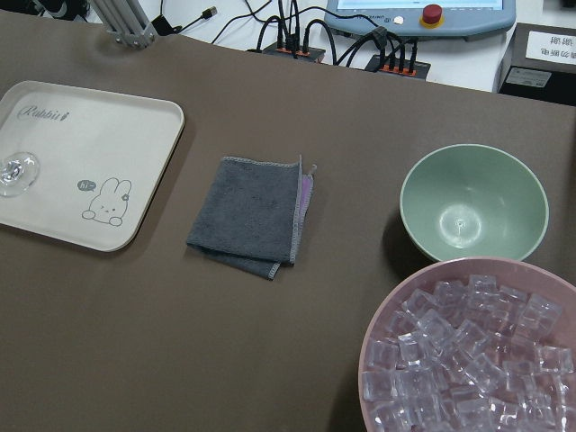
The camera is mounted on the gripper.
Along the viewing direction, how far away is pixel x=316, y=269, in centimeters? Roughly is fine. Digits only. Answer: 46
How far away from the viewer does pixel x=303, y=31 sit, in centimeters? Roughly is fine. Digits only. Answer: 74
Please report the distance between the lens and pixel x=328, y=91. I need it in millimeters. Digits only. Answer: 550
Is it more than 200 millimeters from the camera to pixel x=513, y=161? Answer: yep
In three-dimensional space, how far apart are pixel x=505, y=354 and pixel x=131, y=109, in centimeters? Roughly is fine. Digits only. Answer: 54
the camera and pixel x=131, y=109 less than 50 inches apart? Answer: yep
